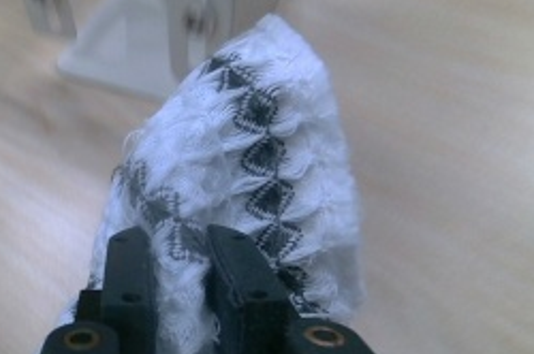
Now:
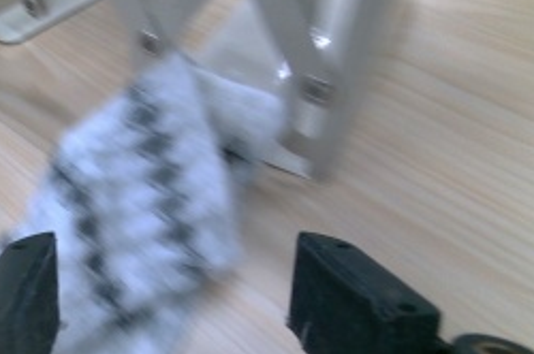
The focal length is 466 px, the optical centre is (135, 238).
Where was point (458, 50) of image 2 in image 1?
out of view
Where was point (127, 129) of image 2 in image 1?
moved
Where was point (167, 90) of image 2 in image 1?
moved
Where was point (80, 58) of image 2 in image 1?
out of view
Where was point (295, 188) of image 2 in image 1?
hidden
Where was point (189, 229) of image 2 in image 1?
moved
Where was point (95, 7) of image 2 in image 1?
out of view
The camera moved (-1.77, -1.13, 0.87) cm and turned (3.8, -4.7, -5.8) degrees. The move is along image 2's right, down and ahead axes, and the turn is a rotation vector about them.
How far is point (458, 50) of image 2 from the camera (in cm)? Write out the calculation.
Same point in image 1: out of view, so can't triangulate
Depth by eye ≈ 21.6 cm
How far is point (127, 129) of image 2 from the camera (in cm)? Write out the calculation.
Same point in image 1: it moved, so can't triangulate
Depth by eye ≈ 17.3 cm
